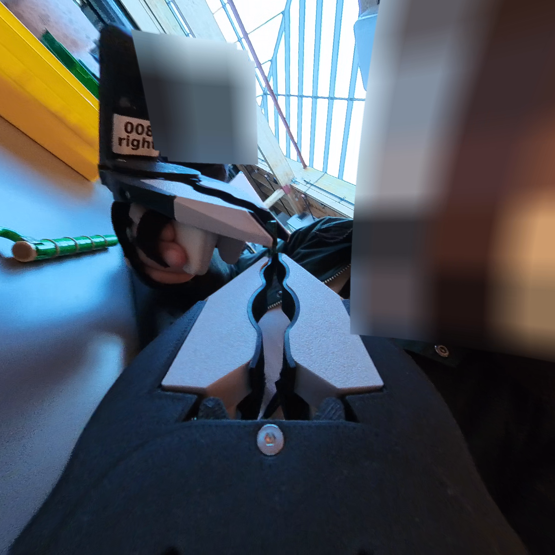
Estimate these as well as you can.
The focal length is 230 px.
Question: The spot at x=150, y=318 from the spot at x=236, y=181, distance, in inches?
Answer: 162.7

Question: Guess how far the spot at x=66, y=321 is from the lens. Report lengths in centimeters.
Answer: 17.7

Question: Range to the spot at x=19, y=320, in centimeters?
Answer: 15.0

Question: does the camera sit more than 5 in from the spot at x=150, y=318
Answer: Yes

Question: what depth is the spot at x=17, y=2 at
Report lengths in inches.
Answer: 34.3

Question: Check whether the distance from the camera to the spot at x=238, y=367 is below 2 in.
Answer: No

